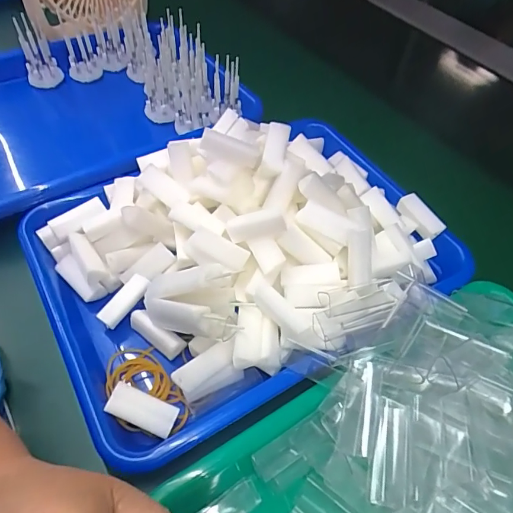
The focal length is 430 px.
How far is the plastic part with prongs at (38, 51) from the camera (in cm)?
49.7
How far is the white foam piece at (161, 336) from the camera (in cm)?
32.7
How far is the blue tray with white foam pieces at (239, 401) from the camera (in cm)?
34.6
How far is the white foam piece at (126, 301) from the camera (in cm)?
33.9
